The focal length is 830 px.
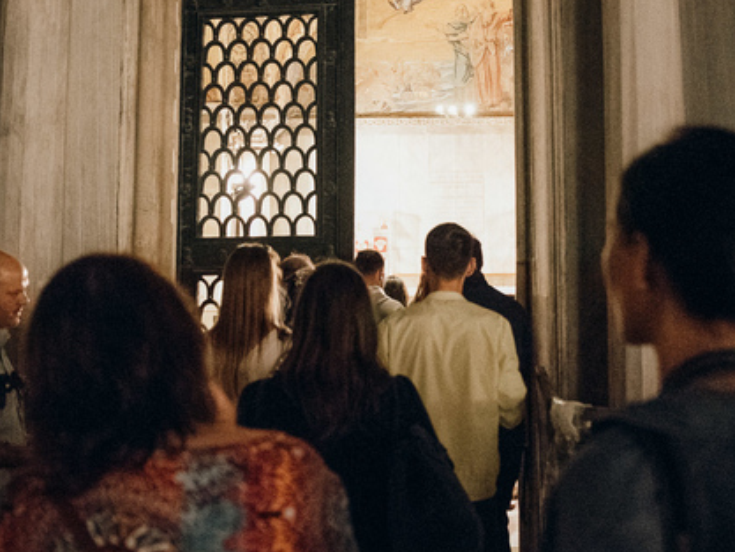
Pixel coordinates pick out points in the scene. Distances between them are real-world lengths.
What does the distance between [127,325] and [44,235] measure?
14.2ft

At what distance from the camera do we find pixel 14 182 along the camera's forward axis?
536 centimetres

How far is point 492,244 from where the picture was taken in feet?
45.3

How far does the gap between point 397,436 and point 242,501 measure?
1.00 m

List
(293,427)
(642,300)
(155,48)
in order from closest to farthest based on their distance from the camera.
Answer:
(642,300)
(293,427)
(155,48)

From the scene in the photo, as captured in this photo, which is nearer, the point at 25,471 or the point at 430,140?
the point at 25,471

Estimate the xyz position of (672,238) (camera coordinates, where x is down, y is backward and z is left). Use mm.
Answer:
(-45, -990, -372)

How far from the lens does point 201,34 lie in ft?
20.4

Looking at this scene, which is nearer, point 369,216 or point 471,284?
point 471,284

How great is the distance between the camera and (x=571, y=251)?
204 inches

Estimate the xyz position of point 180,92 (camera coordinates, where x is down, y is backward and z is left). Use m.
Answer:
(-1.35, -6.16, 1.36)

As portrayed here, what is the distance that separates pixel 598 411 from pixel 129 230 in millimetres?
3269

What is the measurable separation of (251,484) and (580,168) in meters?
4.25

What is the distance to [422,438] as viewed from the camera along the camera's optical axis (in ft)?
7.48

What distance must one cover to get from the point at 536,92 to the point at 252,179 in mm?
2217

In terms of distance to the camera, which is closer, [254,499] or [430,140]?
[254,499]

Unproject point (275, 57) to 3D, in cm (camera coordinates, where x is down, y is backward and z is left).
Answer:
(-165, -624, 68)

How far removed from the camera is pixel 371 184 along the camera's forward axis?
1390 cm

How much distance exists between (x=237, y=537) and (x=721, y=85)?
477cm

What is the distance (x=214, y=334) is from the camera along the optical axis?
333 centimetres

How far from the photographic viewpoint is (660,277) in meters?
1.01

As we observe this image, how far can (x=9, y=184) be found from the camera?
537 cm

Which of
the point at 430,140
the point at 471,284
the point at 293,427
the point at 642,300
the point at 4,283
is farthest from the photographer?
the point at 430,140
